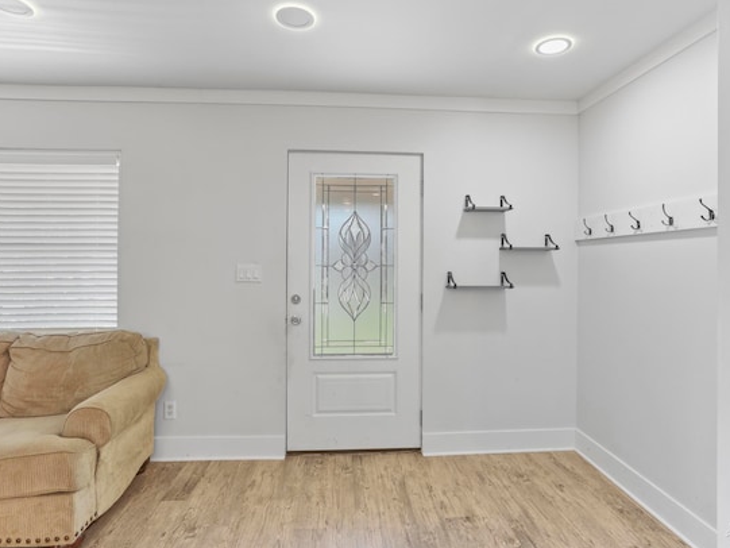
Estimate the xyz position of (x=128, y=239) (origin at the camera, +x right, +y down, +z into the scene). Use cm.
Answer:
(-153, -22, 276)

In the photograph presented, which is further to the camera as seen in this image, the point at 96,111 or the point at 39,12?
the point at 96,111

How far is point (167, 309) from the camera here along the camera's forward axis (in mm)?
2776

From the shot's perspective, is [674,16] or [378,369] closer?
[674,16]

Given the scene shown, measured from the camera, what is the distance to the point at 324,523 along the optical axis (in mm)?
2080

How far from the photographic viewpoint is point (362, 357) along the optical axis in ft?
9.42

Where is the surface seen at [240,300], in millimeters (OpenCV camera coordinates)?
(-819, 176, 2804)

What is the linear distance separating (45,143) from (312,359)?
2.20 metres

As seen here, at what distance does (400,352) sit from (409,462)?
0.70 m

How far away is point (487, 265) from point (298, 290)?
1.30 metres

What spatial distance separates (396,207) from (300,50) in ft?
3.66

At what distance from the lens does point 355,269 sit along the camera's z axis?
9.48 feet

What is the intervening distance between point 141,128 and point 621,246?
3082 mm

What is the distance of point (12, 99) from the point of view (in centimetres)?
271

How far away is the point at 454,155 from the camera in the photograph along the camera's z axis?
2.89 metres

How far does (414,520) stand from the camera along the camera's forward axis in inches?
82.6

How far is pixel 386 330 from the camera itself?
2.90m

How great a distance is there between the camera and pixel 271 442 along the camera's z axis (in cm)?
279

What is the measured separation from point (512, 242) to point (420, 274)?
0.67 metres

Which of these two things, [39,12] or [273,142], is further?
[273,142]

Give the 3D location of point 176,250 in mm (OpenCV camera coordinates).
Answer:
(-1235, -153, 2782)
